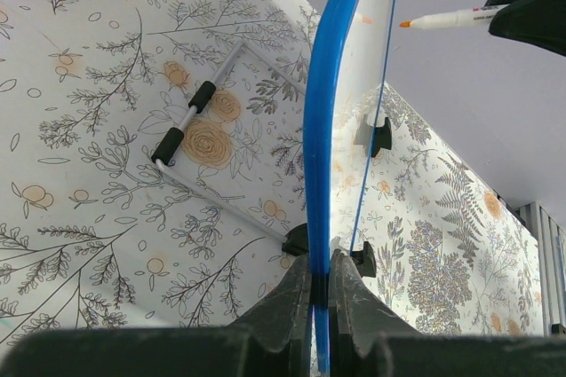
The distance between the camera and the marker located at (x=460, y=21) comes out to twenty-four centimetres.
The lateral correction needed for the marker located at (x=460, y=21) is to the right.
